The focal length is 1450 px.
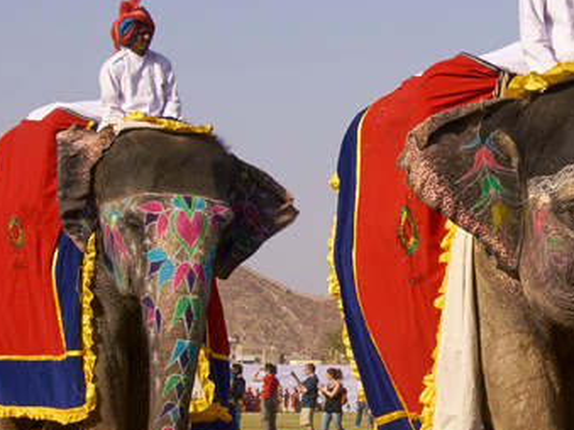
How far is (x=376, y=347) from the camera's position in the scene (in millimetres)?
8406

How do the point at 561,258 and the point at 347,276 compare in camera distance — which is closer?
the point at 561,258

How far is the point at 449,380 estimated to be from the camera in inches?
282

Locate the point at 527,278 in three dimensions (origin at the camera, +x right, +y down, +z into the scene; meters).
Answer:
(1.13, 0.30, 6.77)

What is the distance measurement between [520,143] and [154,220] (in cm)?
332

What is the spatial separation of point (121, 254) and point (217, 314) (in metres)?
1.85

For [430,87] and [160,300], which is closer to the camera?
[430,87]

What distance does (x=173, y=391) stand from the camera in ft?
30.4

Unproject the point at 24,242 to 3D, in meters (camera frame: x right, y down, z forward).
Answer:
(-1.94, 0.21, 11.03)

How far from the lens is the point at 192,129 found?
1005cm

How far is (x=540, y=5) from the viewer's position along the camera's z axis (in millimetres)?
7618

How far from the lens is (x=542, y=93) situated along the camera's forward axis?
275 inches

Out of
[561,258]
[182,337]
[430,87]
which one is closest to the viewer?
[561,258]

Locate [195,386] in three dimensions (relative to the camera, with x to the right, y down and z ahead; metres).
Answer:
(-0.66, 1.24, 10.54)

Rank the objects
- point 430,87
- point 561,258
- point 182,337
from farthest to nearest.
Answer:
point 182,337 > point 430,87 > point 561,258

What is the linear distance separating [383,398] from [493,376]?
59.3 inches

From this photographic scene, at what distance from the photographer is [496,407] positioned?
6874 mm

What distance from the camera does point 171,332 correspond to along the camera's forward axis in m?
9.40

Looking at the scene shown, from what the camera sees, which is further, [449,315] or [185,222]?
[185,222]

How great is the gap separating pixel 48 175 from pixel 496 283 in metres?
4.61

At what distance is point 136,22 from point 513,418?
5.35 m

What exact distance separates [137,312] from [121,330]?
0.17m

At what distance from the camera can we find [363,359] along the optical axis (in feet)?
28.4
